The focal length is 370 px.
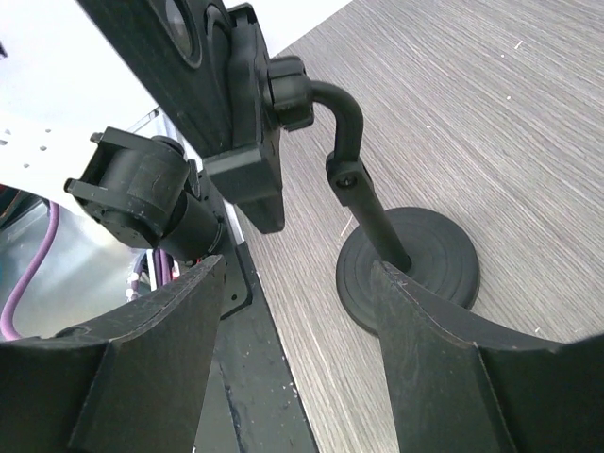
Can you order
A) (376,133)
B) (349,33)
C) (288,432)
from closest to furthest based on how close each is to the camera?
(288,432)
(376,133)
(349,33)

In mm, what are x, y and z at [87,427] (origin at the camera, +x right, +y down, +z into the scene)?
(-37, 34, 62)

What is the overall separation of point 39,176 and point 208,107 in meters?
0.251

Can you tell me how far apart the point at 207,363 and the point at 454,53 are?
1.308 feet

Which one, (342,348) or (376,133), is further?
(376,133)

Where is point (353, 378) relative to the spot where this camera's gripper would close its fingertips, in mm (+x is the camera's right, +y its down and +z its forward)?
(41, 98, 130)

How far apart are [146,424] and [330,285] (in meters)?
0.252

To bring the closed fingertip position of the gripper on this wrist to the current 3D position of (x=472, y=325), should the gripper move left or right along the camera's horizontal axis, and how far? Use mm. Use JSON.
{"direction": "right", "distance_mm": 40}

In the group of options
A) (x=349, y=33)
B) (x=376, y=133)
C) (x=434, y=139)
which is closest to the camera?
(x=434, y=139)

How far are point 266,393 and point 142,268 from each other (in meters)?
0.234

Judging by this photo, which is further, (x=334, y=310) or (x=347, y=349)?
(x=334, y=310)

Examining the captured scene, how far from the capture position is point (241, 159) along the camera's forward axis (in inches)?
4.86

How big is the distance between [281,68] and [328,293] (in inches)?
8.56

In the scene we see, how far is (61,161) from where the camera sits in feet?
0.949

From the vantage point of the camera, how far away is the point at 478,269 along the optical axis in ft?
0.884

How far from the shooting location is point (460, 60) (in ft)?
1.247

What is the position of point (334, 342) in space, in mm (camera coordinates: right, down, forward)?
(25, 94, 299)

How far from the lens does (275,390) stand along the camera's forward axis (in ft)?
0.987

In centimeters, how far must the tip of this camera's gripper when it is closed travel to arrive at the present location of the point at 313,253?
19.9

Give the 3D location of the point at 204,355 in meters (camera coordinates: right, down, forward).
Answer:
(-0.033, 0.043, 0.122)

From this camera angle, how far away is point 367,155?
0.374 m

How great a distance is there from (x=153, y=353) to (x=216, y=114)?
72 millimetres

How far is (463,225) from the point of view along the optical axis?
29.8 cm

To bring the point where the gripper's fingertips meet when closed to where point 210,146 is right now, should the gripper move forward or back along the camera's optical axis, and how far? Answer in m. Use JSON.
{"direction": "back", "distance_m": 0.029}

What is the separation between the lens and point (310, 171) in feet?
1.304

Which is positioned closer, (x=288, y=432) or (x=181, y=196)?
(x=288, y=432)

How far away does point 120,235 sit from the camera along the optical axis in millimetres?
317
